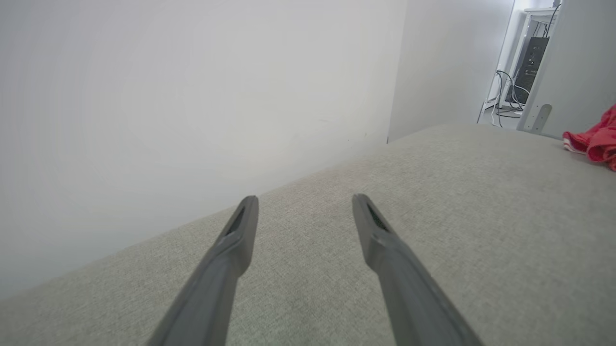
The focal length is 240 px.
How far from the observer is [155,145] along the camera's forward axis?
0.326 meters

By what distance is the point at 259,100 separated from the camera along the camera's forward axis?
39.8 centimetres

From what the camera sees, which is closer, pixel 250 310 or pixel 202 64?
pixel 250 310

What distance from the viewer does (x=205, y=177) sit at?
38.4 cm

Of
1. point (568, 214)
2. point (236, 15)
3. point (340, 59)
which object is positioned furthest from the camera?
point (340, 59)

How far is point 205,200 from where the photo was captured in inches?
15.62

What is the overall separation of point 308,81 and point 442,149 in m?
0.262

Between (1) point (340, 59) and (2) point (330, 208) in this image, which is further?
(1) point (340, 59)

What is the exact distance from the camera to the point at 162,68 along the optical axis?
0.978 feet

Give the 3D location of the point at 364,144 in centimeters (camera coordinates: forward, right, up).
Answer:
(61.9, 14.9, 5.5)

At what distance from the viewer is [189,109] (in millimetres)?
338

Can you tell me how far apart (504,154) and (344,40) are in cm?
33.9

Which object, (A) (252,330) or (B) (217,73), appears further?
(B) (217,73)

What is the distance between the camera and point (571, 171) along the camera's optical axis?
1.016 feet

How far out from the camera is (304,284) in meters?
0.181

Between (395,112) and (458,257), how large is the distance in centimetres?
53.0

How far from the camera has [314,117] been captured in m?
0.483

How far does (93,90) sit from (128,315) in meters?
0.246

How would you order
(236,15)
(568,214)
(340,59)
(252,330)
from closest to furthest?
(252,330) < (568,214) < (236,15) < (340,59)

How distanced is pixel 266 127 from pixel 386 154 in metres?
0.211

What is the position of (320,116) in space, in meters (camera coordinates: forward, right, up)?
(0.493, 0.028, 0.101)

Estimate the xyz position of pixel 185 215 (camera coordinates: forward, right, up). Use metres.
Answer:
(0.383, -0.197, -0.081)

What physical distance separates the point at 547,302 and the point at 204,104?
16.27 inches
